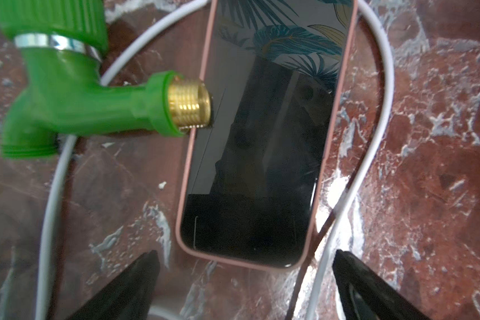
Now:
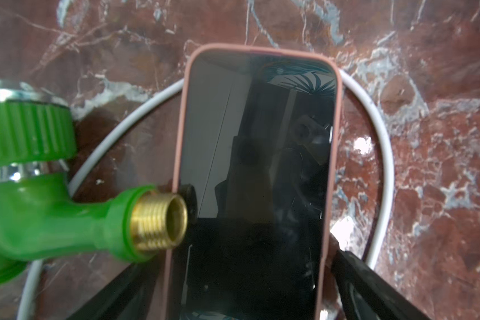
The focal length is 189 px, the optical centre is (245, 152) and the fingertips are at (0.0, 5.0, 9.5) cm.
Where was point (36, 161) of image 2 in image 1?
[78, 39]
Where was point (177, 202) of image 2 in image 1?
[203, 94]
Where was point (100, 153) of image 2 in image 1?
[128, 55]
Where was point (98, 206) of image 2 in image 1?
[134, 88]
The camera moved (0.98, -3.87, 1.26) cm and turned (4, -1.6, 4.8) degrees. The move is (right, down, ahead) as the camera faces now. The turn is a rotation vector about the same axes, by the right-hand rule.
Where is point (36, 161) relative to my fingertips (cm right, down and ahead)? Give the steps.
Same point in image 1: (78, 39)
Lens distortion: small, but non-square pixels can throw off triangulation
Depth by eye ≈ 7.7 cm
Right of the camera = (x - centre x) · depth / focal length = (36 - 245) · 7.7 / 189 = -8.5 cm
Down from the camera = (y - centre y) · depth / focal length = (161 - 152) · 7.7 / 189 = 0.4 cm
From the fingertips = (right, down, depth) - fingertips = (-8.5, 0.4, 7.7) - (0.0, 5.0, 9.5) = (-8.5, -4.6, -1.8) cm
If I closed now, would that point be between the fingertips? no
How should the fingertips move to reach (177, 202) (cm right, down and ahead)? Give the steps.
Same point in image 1: (203, 94)
Lens distortion: small, but non-square pixels can throw off triangulation
Depth by eye ≈ 8.0 cm
Right of the camera = (x - centre x) · depth / focal length = (177 - 245) · 8.0 / 189 = -2.9 cm
Down from the camera = (y - centre y) · depth / focal length = (202 - 152) · 8.0 / 189 = 2.1 cm
From the fingertips = (right, down, depth) - fingertips = (-2.9, 2.1, 8.0) - (0.0, 5.0, 9.5) = (-2.9, -2.9, -1.5) cm
If I closed now, would that point be between the fingertips? no
